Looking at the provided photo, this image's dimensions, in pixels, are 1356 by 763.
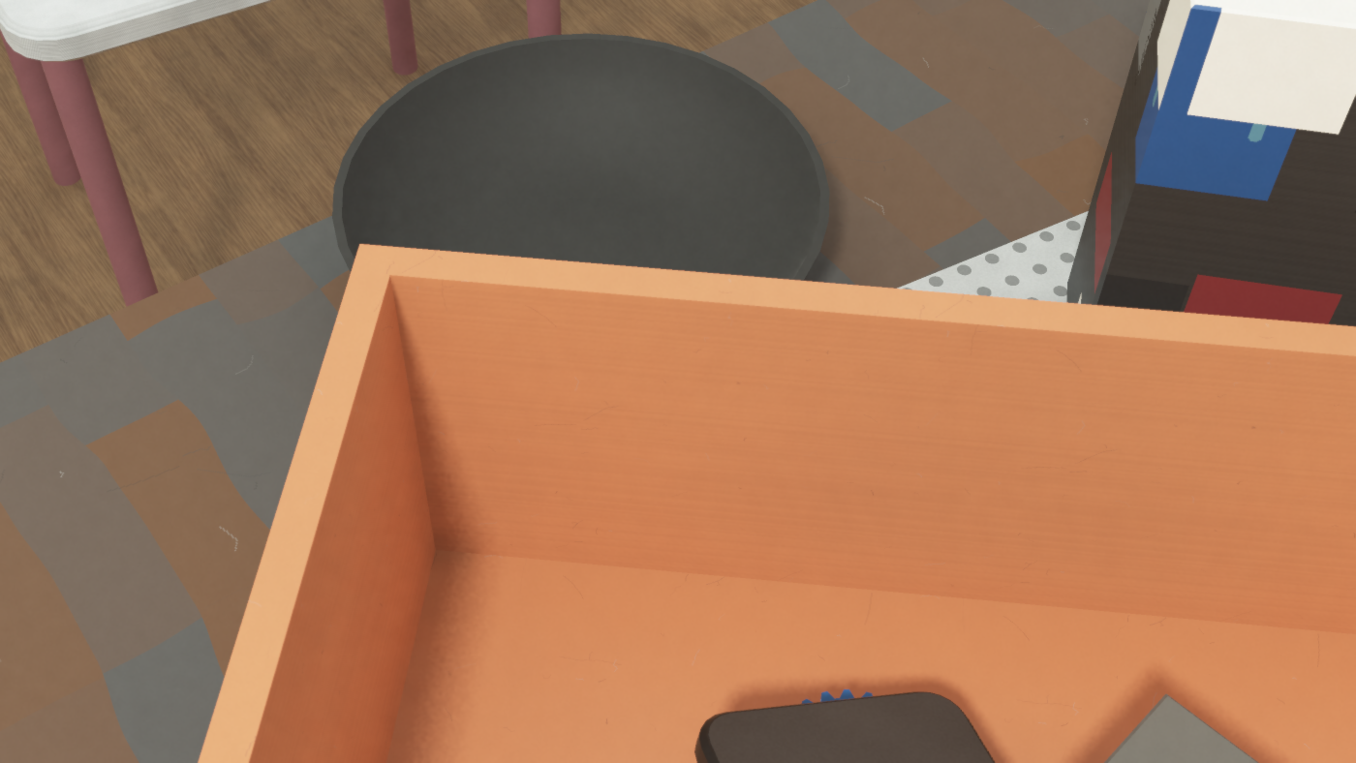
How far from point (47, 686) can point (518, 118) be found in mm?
250

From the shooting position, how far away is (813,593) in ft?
1.565

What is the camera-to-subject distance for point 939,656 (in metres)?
0.464

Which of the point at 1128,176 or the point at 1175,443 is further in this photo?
the point at 1128,176

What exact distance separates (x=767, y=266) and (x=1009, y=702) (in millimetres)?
166

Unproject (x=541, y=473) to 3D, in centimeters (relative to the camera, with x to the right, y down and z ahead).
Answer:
(-3.7, 2.5, 45.0)

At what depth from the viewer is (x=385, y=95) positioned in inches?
70.95

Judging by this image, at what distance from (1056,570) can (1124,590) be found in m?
0.021

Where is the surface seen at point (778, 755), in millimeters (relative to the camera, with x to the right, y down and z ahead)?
(24, 91, 400)

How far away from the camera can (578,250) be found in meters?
0.563

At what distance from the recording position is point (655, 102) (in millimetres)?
587

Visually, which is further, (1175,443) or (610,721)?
(610,721)

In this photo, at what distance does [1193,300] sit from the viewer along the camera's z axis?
18.81 inches

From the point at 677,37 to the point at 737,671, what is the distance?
1.496m

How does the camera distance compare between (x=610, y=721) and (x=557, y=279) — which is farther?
(x=610, y=721)

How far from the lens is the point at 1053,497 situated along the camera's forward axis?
0.436 meters

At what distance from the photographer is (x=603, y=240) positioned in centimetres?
56.7
